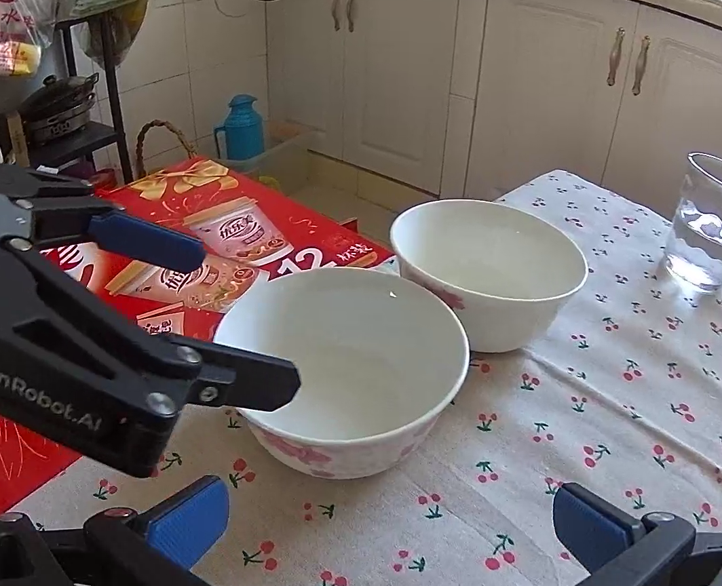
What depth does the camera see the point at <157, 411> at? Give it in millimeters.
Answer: 93 mm
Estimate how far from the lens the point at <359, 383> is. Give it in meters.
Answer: 0.252 m
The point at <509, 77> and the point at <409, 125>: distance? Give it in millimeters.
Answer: 366 mm
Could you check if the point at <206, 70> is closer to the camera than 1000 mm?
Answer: no
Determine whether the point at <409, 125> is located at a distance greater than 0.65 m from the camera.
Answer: yes
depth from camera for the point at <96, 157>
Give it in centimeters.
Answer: 136.1 cm
